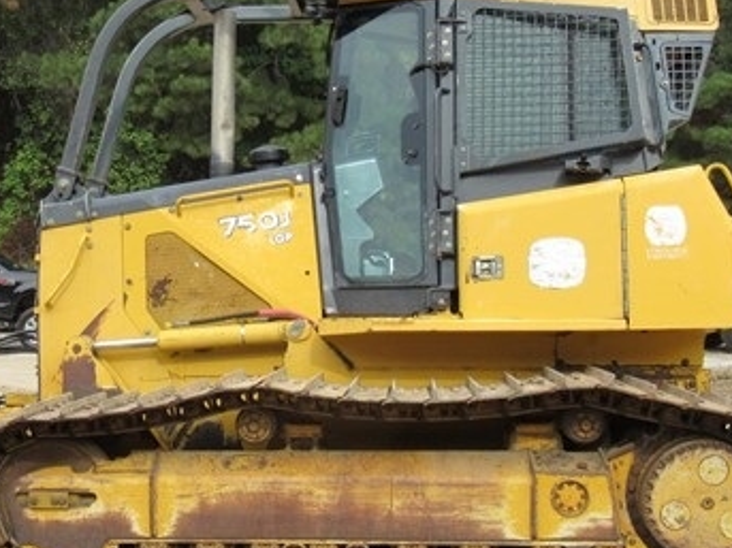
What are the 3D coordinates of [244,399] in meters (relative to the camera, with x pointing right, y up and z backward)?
(-0.52, -0.54, -4.53)

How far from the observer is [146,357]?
506cm

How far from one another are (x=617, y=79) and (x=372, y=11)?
1151mm

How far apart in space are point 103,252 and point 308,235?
1.02 metres

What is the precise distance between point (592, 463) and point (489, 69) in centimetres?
180

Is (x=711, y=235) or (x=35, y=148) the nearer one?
(x=711, y=235)

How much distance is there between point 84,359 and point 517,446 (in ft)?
6.85

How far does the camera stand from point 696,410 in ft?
14.9

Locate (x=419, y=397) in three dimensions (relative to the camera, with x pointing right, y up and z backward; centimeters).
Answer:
(22, -51, -444)

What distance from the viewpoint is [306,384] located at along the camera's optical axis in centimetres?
451

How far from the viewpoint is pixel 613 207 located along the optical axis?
4739 mm

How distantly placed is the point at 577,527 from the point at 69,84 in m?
19.8

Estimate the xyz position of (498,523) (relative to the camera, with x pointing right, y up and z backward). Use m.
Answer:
(0.56, -1.07, -4.59)

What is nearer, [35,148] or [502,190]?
[502,190]

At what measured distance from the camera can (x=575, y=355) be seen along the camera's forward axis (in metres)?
4.99

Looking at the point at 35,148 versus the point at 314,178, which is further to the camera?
the point at 35,148

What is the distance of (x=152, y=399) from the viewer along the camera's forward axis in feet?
14.8

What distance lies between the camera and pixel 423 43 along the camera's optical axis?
4.92 m

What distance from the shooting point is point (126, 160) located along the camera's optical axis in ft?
72.5

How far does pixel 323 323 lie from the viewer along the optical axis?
482cm

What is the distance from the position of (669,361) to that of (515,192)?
3.54 ft
